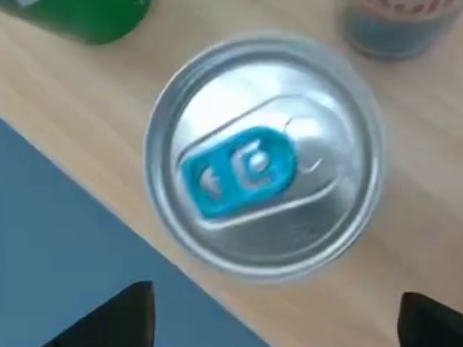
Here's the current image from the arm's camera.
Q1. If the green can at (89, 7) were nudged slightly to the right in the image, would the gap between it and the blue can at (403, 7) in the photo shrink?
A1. Yes

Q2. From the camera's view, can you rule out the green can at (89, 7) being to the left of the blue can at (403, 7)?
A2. No

